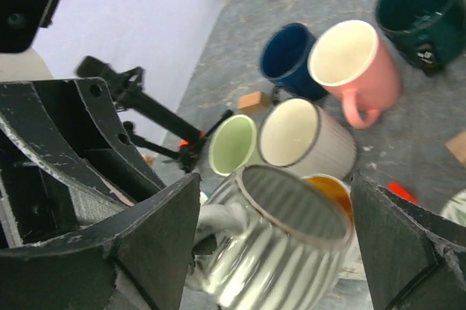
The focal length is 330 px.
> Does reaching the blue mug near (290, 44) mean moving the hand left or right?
Aligning the TCP with the blue mug near (290, 44) requires a shift to the right.
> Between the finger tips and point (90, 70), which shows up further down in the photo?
In the photo, the finger tips appear further down.
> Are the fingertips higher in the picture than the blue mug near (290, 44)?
No.
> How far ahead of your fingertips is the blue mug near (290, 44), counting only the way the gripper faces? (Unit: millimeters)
Depth-wise, along the approach, the blue mug near (290, 44) lies in front of the fingers by 334 mm.
